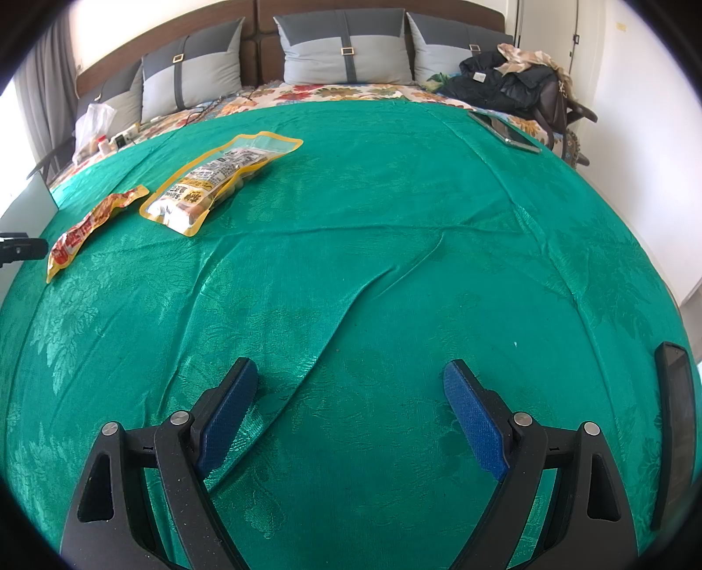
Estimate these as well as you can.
[INFO] 3D distance between pixel [339, 200] and pixel [276, 389]: 6in
[INFO] pixel [339, 200] z-depth: 8in
[INFO] pixel [276, 389] distance from lens: 4in
[INFO] pixel [463, 224] distance to camera: 7in
[INFO] viewer distance to pixel [437, 459]: 4in
[INFO] Euclidean distance pixel [437, 459] to pixel [463, 224]: 6in
[INFO] camera-to-pixel [240, 206] distance: 8in
[INFO] pixel [148, 329] camera depth: 5in
